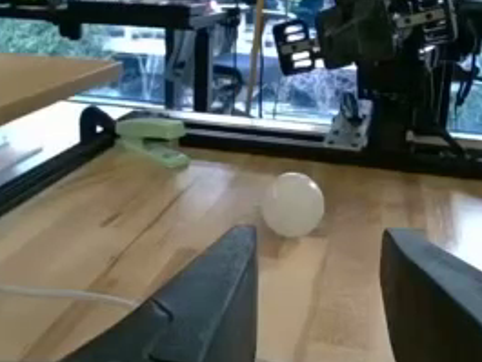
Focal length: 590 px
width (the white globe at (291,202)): 0.060m.
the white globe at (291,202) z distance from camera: 0.546m.
